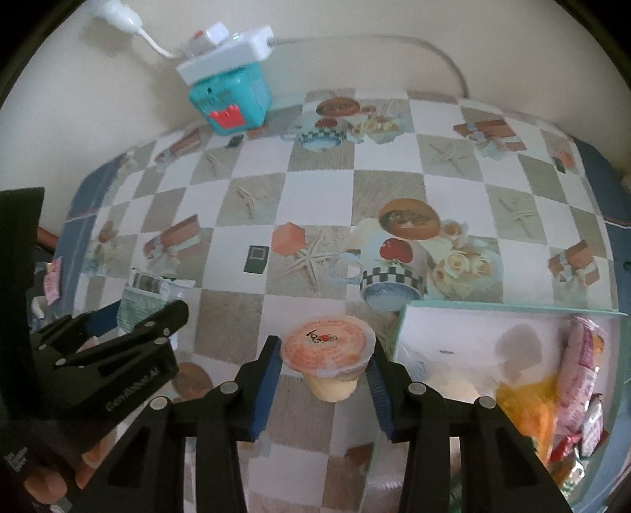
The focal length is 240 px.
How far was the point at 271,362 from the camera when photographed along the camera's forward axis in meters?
0.098

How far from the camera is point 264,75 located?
0.235 meters

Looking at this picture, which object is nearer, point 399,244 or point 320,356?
point 320,356

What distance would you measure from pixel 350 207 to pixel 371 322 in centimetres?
9.8

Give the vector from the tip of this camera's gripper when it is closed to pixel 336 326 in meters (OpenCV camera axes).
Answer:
(0.008, -0.011, -0.006)

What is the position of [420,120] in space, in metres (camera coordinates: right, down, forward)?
(0.116, -0.180, 0.218)

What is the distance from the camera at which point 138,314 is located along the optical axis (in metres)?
0.139

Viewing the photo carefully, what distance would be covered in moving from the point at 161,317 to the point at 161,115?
380 millimetres

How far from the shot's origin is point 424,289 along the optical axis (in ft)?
0.570

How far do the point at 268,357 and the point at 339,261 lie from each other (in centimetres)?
11.1

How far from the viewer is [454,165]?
0.646 feet

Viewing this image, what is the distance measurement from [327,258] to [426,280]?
3.18 inches

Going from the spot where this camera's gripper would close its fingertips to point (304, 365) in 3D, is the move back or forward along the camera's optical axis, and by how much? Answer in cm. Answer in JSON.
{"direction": "back", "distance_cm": 2.7}

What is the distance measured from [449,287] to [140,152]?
51.3cm

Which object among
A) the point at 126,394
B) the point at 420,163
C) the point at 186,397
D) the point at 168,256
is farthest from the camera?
the point at 168,256

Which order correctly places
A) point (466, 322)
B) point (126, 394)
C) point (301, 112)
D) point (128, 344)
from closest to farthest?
point (126, 394)
point (128, 344)
point (466, 322)
point (301, 112)

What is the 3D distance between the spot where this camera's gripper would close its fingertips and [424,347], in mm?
80

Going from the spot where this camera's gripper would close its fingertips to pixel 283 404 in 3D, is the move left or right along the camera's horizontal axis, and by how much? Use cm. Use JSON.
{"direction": "left", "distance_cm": 3.0}

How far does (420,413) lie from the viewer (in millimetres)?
64

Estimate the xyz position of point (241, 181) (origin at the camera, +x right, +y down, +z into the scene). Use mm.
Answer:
(-83, -103, 235)

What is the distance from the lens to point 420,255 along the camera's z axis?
7.12 inches

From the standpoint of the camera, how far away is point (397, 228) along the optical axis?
19.0 cm

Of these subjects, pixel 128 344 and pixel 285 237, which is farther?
pixel 285 237

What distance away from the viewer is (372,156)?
0.703ft

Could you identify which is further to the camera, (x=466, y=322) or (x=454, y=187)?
(x=454, y=187)

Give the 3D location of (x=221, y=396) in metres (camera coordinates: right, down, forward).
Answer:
(-0.034, 0.040, 0.071)

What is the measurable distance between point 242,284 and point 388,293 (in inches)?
4.75
